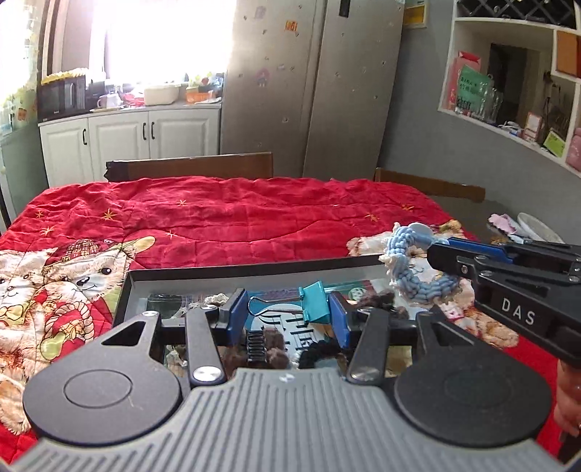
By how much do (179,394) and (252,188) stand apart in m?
0.496

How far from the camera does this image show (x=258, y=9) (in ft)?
3.137

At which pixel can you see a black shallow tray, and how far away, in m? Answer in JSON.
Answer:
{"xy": [254, 267], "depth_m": 0.288}

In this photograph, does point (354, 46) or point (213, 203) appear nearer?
point (213, 203)

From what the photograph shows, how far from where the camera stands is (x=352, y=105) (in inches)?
52.57

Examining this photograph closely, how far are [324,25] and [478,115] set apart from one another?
2.826 ft

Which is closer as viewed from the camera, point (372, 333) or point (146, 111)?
point (372, 333)

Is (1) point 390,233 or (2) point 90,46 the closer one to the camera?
(1) point 390,233

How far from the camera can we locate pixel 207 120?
5.033 feet

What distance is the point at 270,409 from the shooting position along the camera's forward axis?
48 mm

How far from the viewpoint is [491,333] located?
0.875 ft

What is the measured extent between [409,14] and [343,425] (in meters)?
1.848

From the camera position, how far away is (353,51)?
3.820 ft

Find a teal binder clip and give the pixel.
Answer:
[315, 303]

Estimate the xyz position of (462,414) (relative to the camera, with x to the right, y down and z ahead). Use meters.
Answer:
(0.037, 0.039, 0.039)

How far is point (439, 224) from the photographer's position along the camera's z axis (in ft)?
1.666

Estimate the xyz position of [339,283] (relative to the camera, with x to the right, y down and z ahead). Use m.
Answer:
(0.062, 0.064, 0.319)

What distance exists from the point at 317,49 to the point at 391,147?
28.54 inches

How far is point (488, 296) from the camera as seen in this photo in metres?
0.106

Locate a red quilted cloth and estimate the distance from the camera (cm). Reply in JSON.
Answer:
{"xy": [225, 218], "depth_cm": 42.6}
